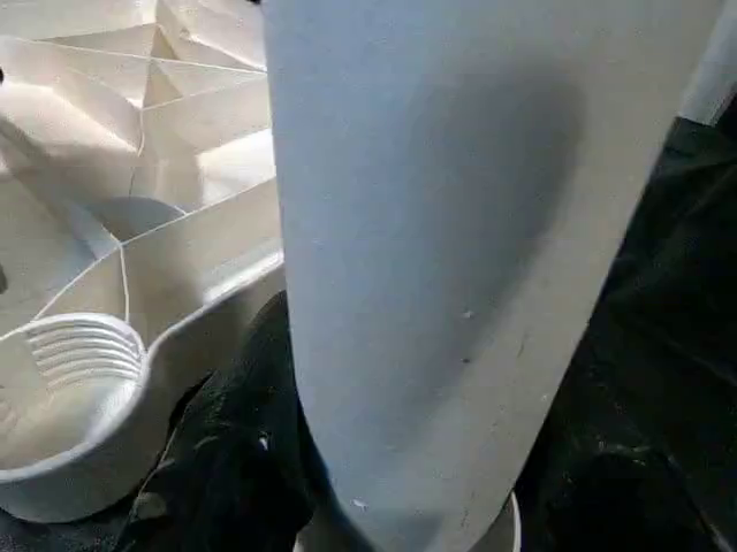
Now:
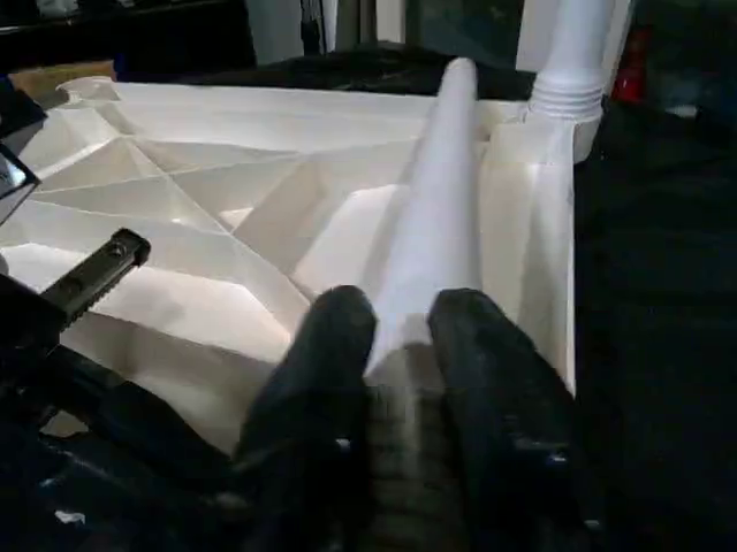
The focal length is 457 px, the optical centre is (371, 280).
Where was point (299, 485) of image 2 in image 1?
on the gripper
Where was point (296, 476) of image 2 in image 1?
on the gripper
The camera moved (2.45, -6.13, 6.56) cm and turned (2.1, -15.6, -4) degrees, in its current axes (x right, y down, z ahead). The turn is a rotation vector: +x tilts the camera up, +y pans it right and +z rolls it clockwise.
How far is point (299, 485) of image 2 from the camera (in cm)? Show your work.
Same point in image 1: it moves with the camera, so can't triangulate
Depth by eye ≈ 6.2 cm
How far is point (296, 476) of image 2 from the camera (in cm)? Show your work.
Same point in image 1: it moves with the camera, so can't triangulate
Depth by eye ≈ 6.3 cm
